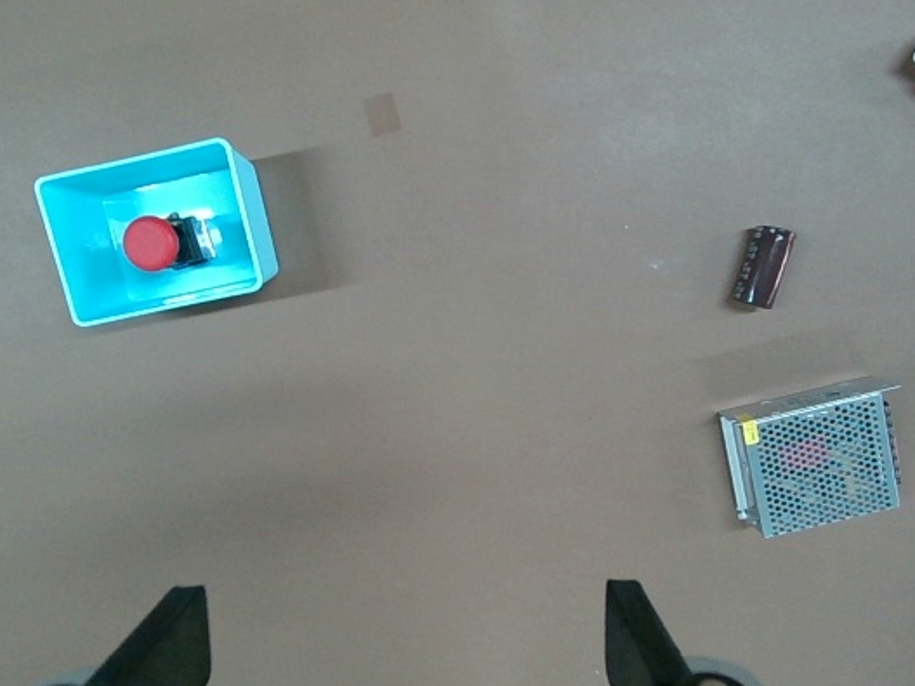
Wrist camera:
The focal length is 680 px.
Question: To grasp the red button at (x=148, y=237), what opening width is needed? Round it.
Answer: 4 cm

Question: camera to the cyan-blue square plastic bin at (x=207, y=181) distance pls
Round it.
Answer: 53 cm

